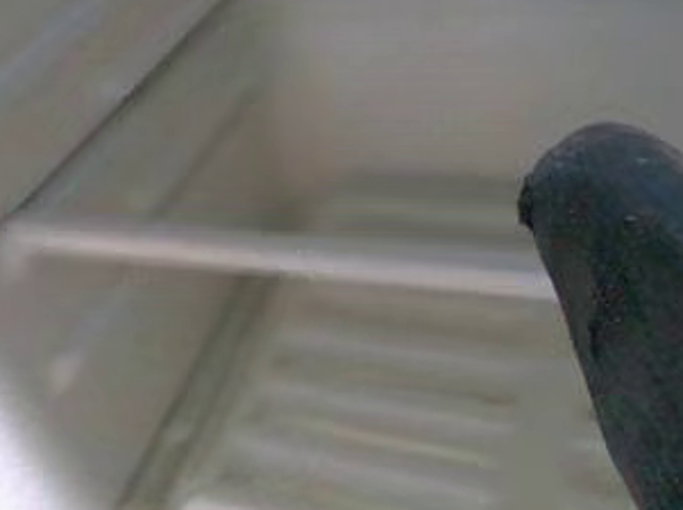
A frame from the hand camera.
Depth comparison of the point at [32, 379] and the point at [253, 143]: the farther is the point at [253, 143].
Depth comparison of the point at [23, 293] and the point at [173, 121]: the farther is the point at [173, 121].
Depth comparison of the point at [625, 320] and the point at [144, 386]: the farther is the point at [144, 386].
